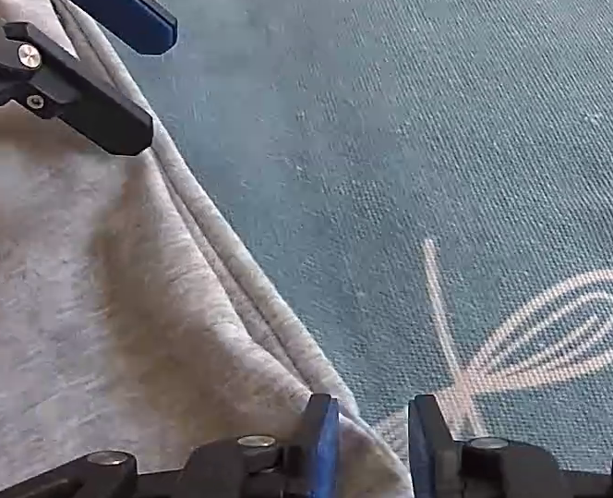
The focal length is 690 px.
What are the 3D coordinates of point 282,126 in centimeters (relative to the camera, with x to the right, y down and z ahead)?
(-0.9, -4.2, 23.2)

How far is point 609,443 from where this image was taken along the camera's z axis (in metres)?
0.168

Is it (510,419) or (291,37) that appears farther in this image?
(291,37)

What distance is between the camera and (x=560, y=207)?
0.200 metres

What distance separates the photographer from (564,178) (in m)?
0.204

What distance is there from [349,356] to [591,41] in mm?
144

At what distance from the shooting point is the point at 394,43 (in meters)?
0.240

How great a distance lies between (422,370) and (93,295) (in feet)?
0.343

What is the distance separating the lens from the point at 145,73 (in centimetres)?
25.7

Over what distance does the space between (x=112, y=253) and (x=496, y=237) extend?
120 mm

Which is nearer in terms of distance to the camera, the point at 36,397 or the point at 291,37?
the point at 36,397

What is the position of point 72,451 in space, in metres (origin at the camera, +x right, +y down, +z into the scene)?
(-0.070, 0.059, 0.189)

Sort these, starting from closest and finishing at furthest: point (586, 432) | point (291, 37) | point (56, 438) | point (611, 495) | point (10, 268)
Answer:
point (611, 495) → point (586, 432) → point (56, 438) → point (10, 268) → point (291, 37)

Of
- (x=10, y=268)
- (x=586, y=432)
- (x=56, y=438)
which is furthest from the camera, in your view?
(x=10, y=268)

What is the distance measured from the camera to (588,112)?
0.214 metres

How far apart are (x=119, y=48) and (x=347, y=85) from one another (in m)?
0.099

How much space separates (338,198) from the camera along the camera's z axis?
21.5cm

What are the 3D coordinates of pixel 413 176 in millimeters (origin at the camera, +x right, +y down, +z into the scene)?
(33, -23, 213)

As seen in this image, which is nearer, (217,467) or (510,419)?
(217,467)

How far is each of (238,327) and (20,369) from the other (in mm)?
77

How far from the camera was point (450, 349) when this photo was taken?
0.187 m

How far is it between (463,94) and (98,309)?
139 mm

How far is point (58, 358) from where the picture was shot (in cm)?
20.4
